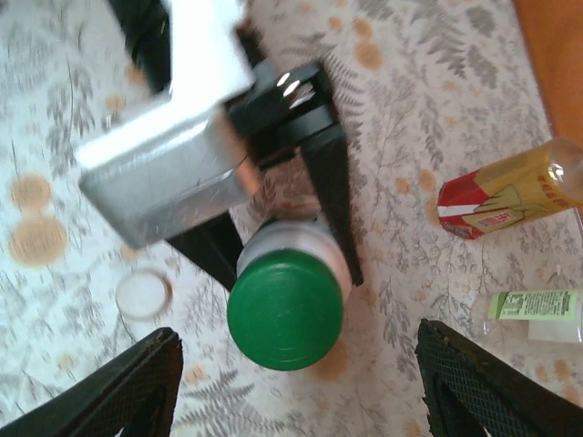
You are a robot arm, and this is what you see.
gripper aperture needed for the loose white cap seen at x=144, y=294? -> 1.7in
In the actual world, the green cap seen at x=284, y=309 is how far from the loose white cap seen at x=144, y=294? -> 8.5in
